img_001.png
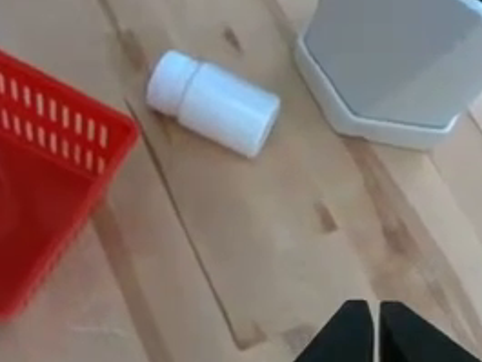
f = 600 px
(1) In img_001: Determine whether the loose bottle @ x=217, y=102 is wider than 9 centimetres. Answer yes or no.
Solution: no
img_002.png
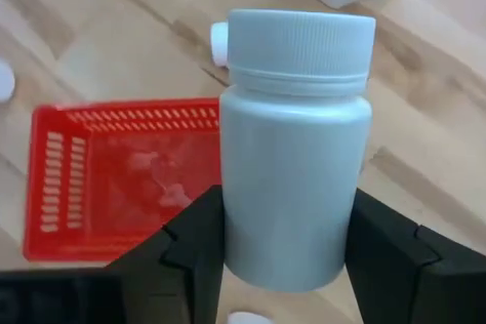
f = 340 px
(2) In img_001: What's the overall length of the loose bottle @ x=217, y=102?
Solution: 7.4 centimetres
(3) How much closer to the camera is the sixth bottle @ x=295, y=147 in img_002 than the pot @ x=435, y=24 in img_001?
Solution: 21.7 centimetres
